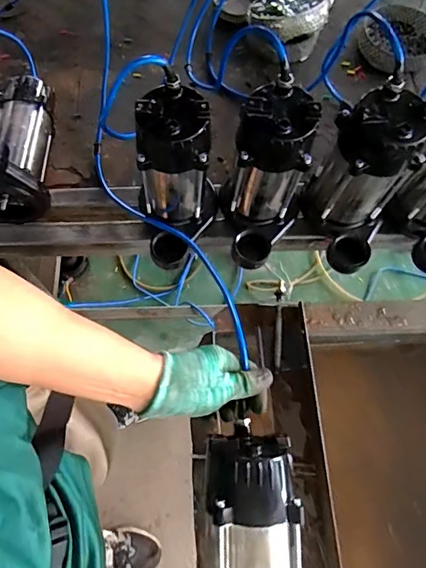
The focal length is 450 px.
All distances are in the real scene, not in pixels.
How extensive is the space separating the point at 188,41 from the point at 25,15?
0.348 m

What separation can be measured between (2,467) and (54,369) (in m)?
0.084

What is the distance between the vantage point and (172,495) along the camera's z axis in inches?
51.87

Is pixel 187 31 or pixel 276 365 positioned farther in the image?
pixel 187 31

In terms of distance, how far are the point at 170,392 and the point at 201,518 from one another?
22.3 cm

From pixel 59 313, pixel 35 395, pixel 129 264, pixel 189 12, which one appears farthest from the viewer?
pixel 129 264

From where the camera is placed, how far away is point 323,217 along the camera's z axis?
67.3 centimetres

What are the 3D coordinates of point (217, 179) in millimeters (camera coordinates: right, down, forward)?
(4, -181, 740)

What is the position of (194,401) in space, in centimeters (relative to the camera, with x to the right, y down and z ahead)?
(-2.2, 11.0, 45.8)

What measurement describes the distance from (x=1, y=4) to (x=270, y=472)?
0.966 m

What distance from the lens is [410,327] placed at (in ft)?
2.240

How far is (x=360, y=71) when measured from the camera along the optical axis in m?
0.845

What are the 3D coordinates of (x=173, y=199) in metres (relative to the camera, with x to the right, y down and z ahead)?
(-0.060, -0.126, 0.632)

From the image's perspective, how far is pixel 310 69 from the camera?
2.777 feet

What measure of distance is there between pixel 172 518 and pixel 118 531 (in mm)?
144

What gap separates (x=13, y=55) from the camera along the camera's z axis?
2.602 feet

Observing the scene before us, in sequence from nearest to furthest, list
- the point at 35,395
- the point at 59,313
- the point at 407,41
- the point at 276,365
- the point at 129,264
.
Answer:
the point at 59,313
the point at 35,395
the point at 276,365
the point at 407,41
the point at 129,264

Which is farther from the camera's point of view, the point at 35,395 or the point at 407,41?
the point at 407,41

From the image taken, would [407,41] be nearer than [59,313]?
No

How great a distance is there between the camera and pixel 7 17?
812mm

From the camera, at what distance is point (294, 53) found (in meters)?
0.818

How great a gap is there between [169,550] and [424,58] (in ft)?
4.300

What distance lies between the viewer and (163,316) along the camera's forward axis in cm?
127.8
